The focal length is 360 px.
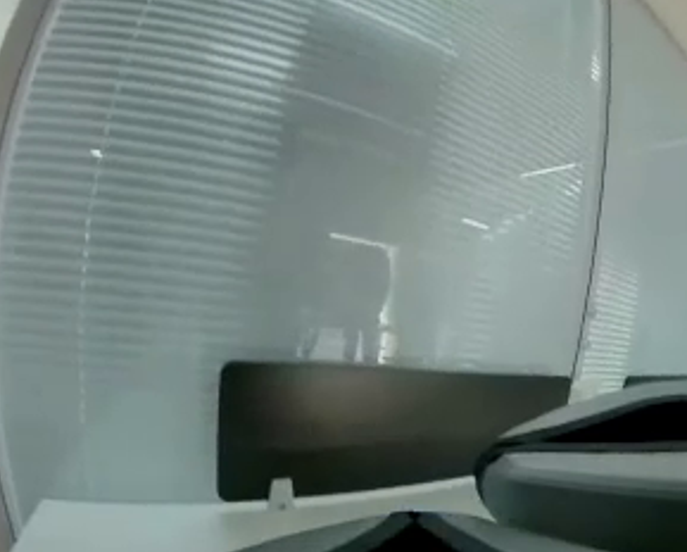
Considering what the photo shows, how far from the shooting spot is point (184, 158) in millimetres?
532

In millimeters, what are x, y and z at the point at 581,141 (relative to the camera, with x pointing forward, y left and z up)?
(777, -579, 365)

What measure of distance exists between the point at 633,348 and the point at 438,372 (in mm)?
755

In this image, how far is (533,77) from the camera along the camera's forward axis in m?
0.728

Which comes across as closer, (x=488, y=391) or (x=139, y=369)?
(x=139, y=369)

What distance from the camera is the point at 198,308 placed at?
21.26 inches

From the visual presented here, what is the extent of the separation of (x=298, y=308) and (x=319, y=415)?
0.177 m

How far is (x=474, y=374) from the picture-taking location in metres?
0.653

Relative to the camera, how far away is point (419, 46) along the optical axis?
640mm

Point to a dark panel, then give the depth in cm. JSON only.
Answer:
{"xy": [369, 427], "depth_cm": 58.0}

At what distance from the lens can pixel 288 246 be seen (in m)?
0.580

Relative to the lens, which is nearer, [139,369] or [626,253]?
[139,369]

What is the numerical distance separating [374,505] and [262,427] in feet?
0.828

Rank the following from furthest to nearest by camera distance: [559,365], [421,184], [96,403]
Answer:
[559,365], [421,184], [96,403]

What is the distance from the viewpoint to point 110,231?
1.646 ft

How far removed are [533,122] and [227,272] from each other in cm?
71.0

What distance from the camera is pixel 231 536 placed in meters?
0.440

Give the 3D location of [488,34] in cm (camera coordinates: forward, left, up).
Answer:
(68.7, -28.7, 53.8)
